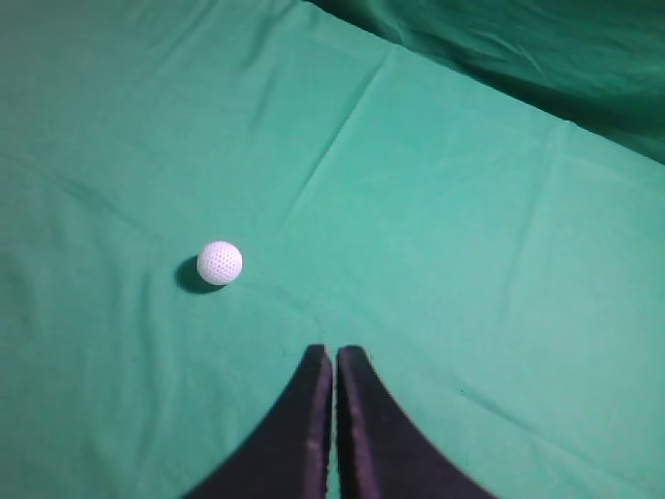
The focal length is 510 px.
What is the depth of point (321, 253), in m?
0.51
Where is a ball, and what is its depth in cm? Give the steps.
Pixel: (220, 259)
Opposite edges: (200, 253), (239, 273)
Apparent size = √((239 − 200)² + (273 − 253)²) = 44 px
Actual size ≈ 3.9 cm
Distance from the camera = focal length × actual size / apparent size = 510 × 3.9 / 44 = 45.2 cm
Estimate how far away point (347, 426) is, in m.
0.09
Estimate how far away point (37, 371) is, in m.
0.44
